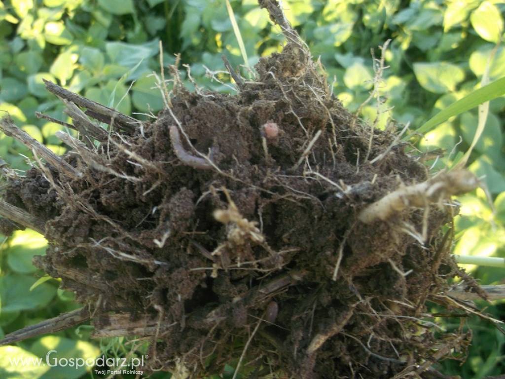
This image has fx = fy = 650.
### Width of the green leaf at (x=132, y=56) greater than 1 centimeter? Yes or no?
yes

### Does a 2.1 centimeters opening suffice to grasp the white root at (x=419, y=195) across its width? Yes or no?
yes

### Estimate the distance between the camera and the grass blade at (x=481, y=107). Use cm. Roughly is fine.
32

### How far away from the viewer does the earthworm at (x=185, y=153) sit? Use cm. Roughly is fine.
28

